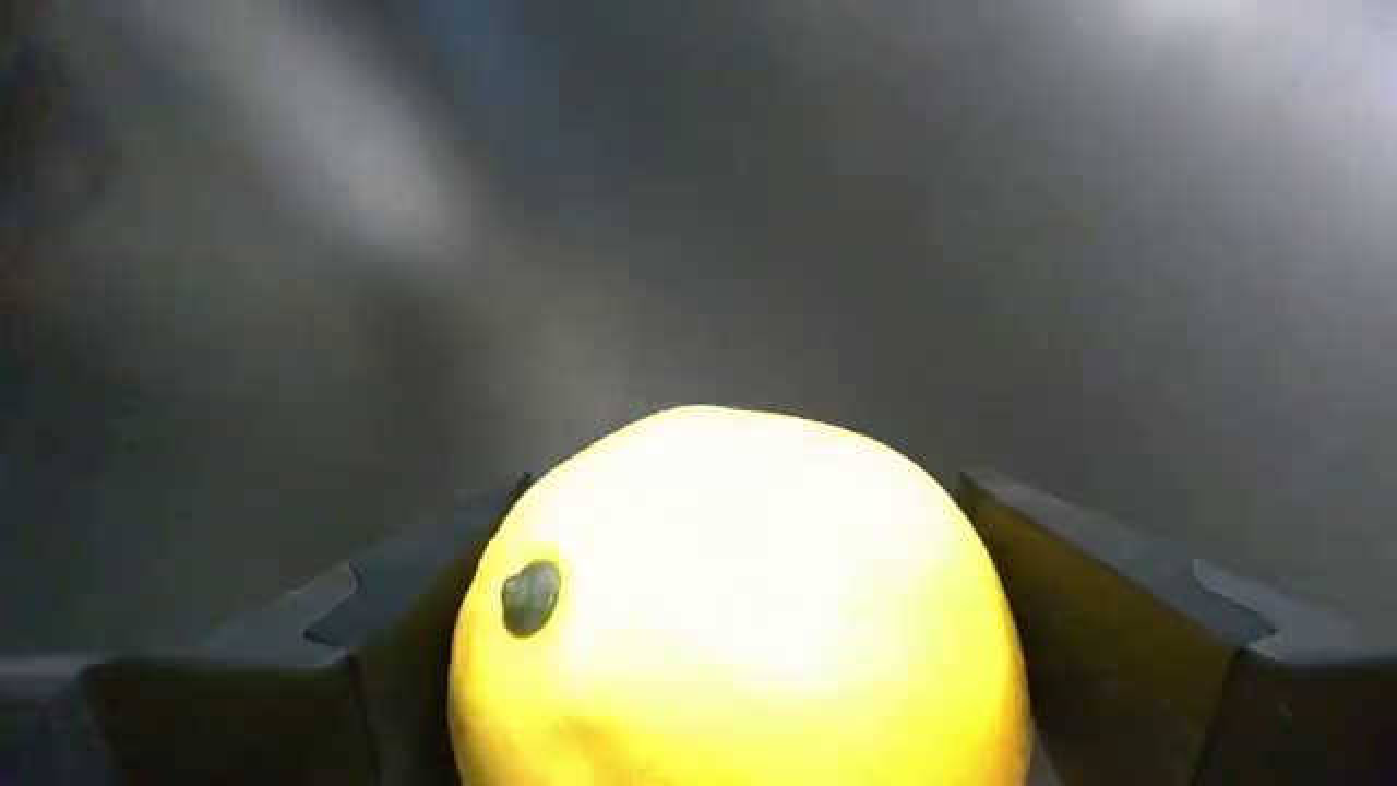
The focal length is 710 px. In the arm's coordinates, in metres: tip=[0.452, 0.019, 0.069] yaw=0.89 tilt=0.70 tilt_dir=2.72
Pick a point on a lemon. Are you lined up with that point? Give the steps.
Lemon: pixel (741, 601)
Spot straight below the gripper: (766, 511)
Gap right in the picture: about 0.003 m
Gap up in the picture: about -0.015 m
Picture right, in the arm's axes = (cos(yaw), sin(yaw)) = (cos(0.89), sin(0.89)) = (0.629, 0.777)
Picture up, in the arm's axes = (-sin(yaw), cos(yaw)) = (-0.777, 0.629)
Move = gap right * picture right + gap up * picture up = 0.003 * (0.629, 0.777) + (-0.015) * (-0.777, 0.629) = (0.014, -0.007) m
Target = tip + move = (0.452, 0.019) + (0.014, -0.007) = (0.466, 0.012) m
Distance to move = sqrt(0.014^2 + (-0.007)^2) = 0.016 m
Lined up (within 0.02 m)? 0.016 < 0.02, so yes
